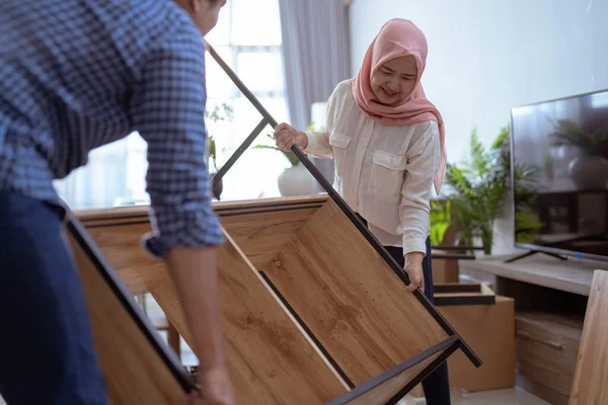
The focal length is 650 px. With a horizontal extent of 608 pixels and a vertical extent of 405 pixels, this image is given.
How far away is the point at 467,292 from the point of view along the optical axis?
2.67 meters

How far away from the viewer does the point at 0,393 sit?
2.85 ft

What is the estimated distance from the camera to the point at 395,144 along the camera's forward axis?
177 centimetres

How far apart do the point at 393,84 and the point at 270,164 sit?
11.5 ft

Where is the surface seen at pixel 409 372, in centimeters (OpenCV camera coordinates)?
(23, 38, 145)

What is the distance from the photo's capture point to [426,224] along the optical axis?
171 centimetres

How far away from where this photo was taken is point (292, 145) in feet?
5.56

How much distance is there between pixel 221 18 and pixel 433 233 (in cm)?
287

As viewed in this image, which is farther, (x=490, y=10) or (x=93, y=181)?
(x=93, y=181)

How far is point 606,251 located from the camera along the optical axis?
234cm

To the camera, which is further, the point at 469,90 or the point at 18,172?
the point at 469,90

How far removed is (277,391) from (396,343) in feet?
1.56

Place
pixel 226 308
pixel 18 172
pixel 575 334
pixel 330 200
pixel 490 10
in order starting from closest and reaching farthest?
pixel 18 172 → pixel 226 308 → pixel 330 200 → pixel 575 334 → pixel 490 10

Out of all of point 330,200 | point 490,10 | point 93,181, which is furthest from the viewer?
point 93,181

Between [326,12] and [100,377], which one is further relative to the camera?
[326,12]

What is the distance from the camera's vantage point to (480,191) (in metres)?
3.26

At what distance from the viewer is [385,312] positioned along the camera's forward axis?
1.66 metres

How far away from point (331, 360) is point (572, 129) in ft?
4.56

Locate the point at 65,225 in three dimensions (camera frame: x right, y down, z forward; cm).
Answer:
(-35, 3, 97)

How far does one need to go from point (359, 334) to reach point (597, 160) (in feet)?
3.97

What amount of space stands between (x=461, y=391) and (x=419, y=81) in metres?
1.31

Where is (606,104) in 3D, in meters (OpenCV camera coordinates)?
(1.06, -0.34, 2.30)

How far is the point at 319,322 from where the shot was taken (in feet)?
5.86
